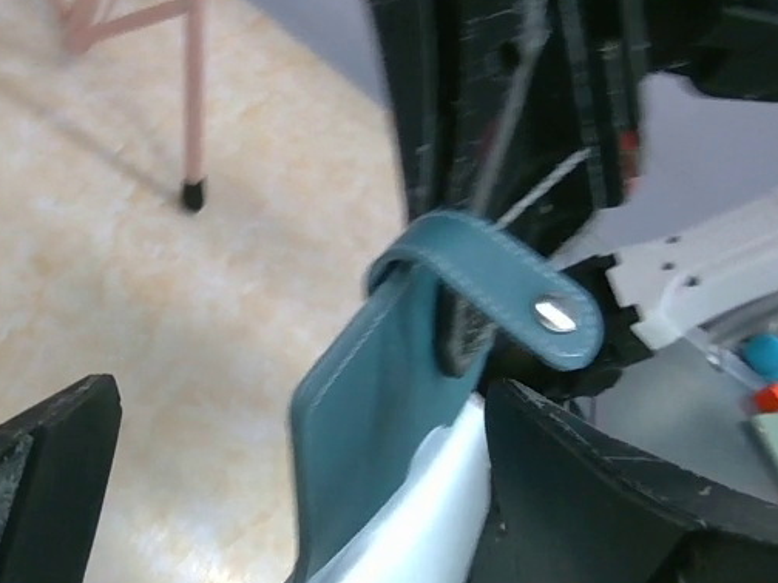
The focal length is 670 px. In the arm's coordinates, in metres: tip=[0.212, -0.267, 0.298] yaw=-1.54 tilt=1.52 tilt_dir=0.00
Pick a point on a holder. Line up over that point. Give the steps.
Holder: pixel (374, 404)
Going straight down, the gripper lands at: (296, 396)
Error right in the picture: about 0.015 m
Error up in the picture: about -0.002 m
Picture right, in the arm's axes = (cos(yaw), sin(yaw)) = (cos(-1.54), sin(-1.54)) = (0.031, -1.000)
Picture up, in the arm's axes = (-sin(yaw), cos(yaw)) = (1.000, 0.031)
Move = error right * picture right + error up * picture up = 0.015 * (0.031, -1.000) + (-0.002) * (1.000, 0.031) = (-0.002, -0.015) m
Target = tip + move = (0.212, -0.267) + (-0.002, -0.015) = (0.210, -0.282) m
Length of the move = sqrt((-0.002)^2 + (-0.015)^2) = 0.015 m
Lined up already (within 0.02 m)? 0.015 < 0.02, so yes
